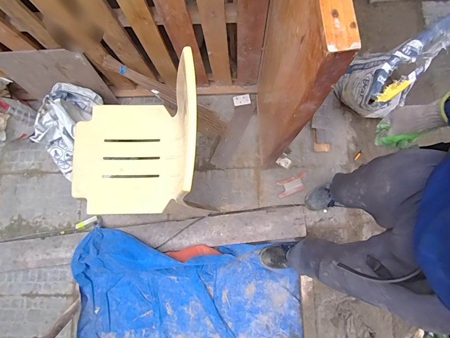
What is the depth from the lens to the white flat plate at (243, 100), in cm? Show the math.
Edges: (233, 101), (250, 98)
Actual size across the line of sight ≈ 9.1 cm
Size in the image = √((250 - 233)² + (101 - 98)²) = 17 px
Focal length ≈ 260 px
Distance from the camera = focal length × actual size / size in the image = 260 × 9.1 / 17 = 139.2 cm
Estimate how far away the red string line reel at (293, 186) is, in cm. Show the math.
Edges: (277, 184), (306, 173)
Actual size across the line of sight ≈ 15.1 cm
Size in the image = √((306 - 277)² + (184 - 173)²) = 31 px
Distance from the camera = focal length × actual size / size in the image = 260 × 15.1 / 31 = 126.6 cm
